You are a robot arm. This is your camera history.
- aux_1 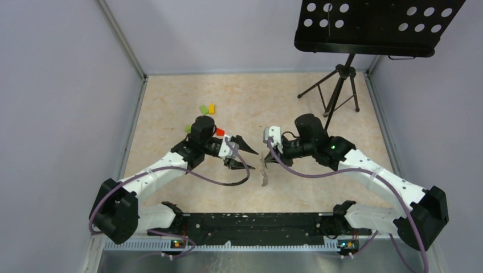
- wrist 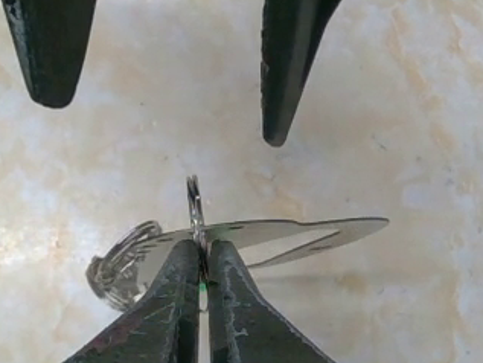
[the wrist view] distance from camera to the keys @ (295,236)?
Approx. 33.1 cm.
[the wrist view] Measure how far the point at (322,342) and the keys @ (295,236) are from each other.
Approx. 5.3 cm.
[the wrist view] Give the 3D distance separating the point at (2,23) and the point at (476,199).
Approx. 26.3 cm.
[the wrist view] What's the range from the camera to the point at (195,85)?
Approx. 34.3 cm.
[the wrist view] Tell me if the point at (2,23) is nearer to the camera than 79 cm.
Yes.
